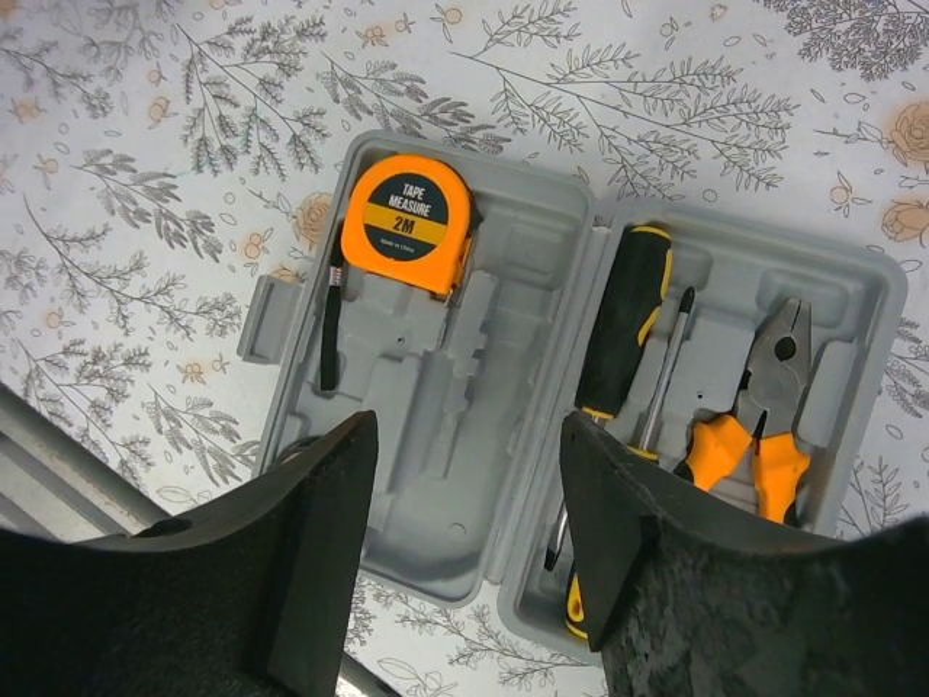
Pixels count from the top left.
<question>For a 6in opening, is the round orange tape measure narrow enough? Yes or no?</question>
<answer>yes</answer>
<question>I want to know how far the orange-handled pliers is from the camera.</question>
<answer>Approximately 9.2in.</answer>
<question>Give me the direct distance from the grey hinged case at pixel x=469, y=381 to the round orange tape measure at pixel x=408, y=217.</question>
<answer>approx 3.2in</answer>
